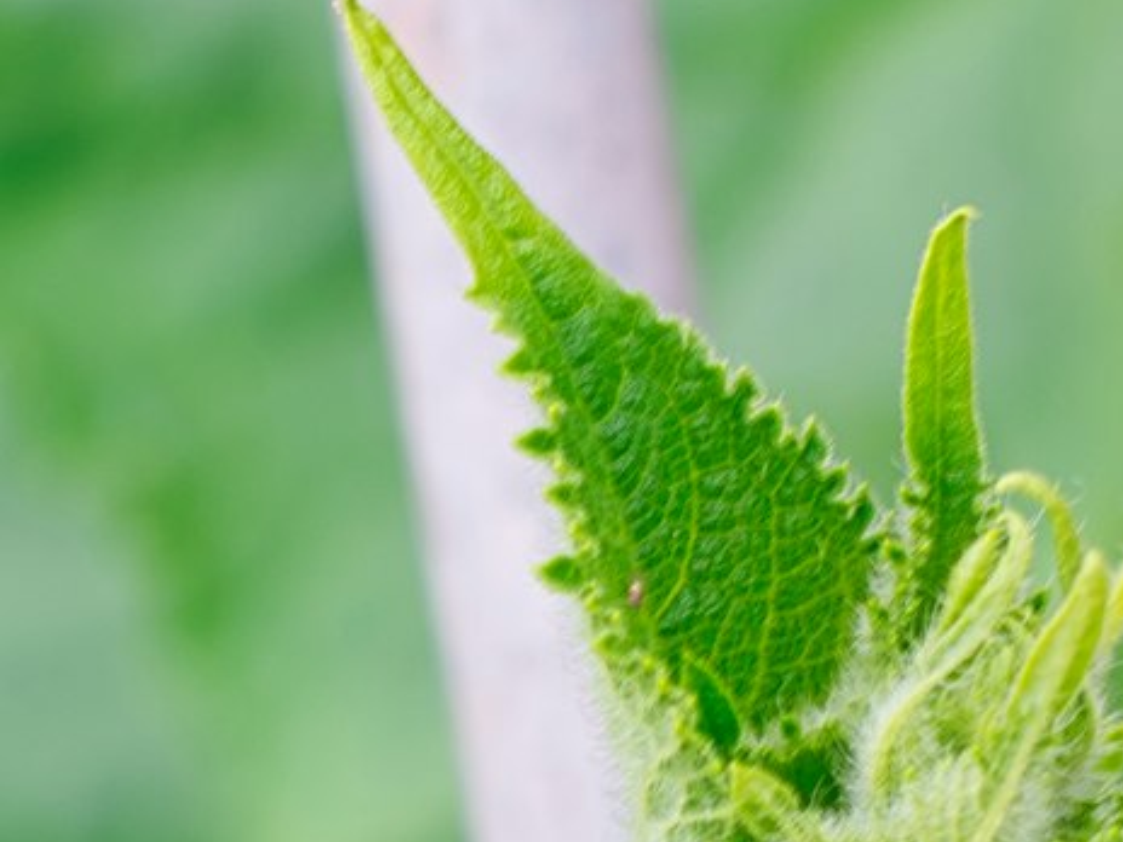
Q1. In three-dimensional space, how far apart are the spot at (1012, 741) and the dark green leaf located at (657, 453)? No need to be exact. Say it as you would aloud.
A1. Two centimetres.

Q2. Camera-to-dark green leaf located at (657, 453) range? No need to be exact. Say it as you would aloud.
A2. Twenty-seven centimetres.

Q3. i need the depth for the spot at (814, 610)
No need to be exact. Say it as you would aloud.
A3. Twenty-eight centimetres.

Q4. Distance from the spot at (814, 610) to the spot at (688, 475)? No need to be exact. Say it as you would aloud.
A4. One centimetre.

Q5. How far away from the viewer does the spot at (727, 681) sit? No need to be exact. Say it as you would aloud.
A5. Twenty-seven centimetres.

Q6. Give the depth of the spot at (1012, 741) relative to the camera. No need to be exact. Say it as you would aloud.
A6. Twenty-seven centimetres.

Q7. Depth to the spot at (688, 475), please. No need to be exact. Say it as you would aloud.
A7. Twenty-seven centimetres.

